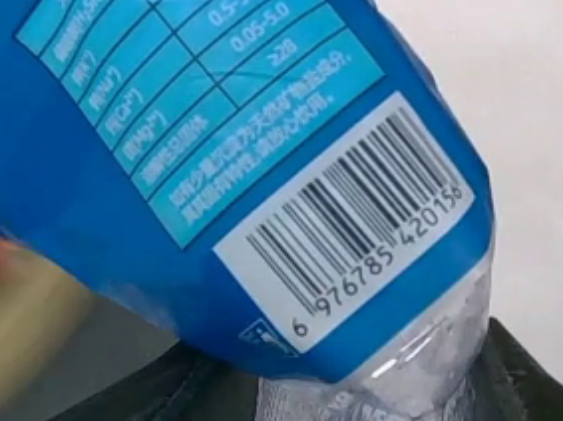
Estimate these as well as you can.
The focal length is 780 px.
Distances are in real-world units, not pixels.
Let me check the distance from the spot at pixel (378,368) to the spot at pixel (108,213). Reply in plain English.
Roughly 0.042 metres.
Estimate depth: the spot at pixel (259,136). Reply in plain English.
The camera is 0.099 metres from the spot at pixel (259,136).
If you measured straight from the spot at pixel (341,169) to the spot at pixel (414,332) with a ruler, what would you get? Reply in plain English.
roughly 0.025 metres
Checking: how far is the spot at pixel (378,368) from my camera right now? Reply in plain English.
Its depth is about 0.106 metres.
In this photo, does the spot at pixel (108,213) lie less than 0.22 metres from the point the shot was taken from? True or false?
True.
